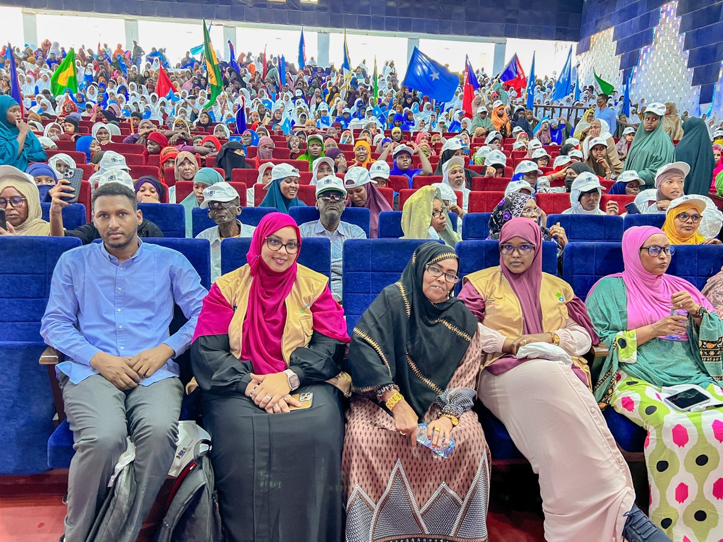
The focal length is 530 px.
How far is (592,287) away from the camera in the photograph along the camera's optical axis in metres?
2.32

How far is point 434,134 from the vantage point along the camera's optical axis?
9.34 meters

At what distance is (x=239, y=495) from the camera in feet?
5.10

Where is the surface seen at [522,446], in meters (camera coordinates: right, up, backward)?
(0.53, -0.57, -1.74)

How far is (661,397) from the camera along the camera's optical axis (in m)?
1.84

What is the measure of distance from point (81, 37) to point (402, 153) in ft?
62.1

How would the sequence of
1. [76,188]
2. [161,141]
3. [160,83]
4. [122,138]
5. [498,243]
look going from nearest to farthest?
[498,243]
[76,188]
[161,141]
[122,138]
[160,83]

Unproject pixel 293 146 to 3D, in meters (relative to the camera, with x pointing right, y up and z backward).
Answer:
(-0.91, 1.66, -7.08)

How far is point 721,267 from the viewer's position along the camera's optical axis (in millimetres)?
2436

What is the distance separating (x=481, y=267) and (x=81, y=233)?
1771mm

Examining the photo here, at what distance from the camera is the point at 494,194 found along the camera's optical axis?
13.6ft

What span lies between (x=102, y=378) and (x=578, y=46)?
2058cm

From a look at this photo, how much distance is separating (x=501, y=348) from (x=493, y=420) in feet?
0.83

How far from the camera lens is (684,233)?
2.77 m

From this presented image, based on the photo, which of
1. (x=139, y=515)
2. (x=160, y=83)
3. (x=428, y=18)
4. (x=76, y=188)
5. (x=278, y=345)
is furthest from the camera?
(x=428, y=18)

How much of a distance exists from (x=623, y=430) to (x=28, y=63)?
54.4 feet

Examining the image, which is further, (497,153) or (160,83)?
(160,83)

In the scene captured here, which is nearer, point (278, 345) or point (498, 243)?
point (278, 345)

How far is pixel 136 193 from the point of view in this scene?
142 inches

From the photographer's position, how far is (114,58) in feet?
50.1

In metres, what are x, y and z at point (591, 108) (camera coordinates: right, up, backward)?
(4.83, 3.41, -11.15)

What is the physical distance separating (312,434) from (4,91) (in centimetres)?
1228

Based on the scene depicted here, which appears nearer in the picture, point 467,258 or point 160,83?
point 467,258
